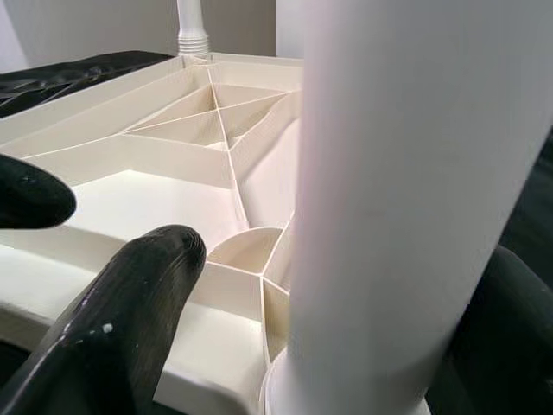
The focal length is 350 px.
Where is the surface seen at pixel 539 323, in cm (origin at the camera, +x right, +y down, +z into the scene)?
(4.4, 2.0, 5.8)

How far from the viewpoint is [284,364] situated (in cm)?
8.3

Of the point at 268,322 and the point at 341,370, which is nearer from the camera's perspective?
the point at 341,370

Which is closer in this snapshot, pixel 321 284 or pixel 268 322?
pixel 321 284

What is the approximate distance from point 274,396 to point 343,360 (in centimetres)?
2.8

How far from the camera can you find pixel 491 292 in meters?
0.066

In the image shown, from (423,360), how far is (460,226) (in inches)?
1.23

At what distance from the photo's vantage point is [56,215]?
0.115 meters

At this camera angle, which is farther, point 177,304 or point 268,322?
point 268,322

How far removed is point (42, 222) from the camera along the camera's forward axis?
11.3cm

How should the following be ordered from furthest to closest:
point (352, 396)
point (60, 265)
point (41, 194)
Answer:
point (60, 265) > point (41, 194) > point (352, 396)

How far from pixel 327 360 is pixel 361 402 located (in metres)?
0.013

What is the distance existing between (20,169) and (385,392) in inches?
4.63

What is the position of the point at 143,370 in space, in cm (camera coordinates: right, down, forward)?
(-2.3, 2.9, 6.1)

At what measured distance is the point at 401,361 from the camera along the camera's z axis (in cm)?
6.7

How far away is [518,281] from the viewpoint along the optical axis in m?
0.065

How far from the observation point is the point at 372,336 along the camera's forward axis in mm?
64

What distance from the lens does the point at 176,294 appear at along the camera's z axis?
0.076m

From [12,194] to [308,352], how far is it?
0.320ft

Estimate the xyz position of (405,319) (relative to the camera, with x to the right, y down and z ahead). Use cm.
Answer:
(2.3, 2.1, 6.2)

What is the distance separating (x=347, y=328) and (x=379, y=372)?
13mm

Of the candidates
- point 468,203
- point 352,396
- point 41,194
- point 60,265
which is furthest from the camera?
point 60,265

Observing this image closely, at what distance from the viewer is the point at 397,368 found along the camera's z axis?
2.68 inches
